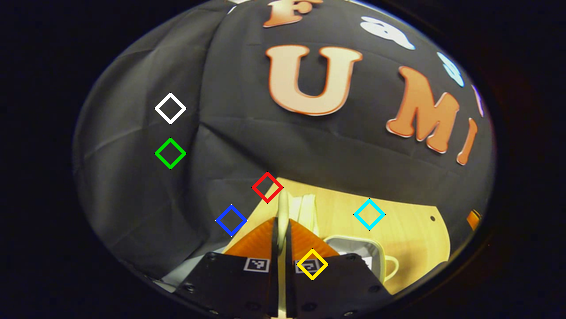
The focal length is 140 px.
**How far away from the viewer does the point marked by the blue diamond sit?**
About 836 mm

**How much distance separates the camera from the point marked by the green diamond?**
About 519 mm

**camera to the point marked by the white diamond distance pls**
About 442 mm

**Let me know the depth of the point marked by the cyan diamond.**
About 563 mm

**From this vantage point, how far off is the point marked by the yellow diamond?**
About 63 mm

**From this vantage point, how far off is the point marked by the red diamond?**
About 799 mm

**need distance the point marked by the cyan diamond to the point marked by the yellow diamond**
About 684 mm

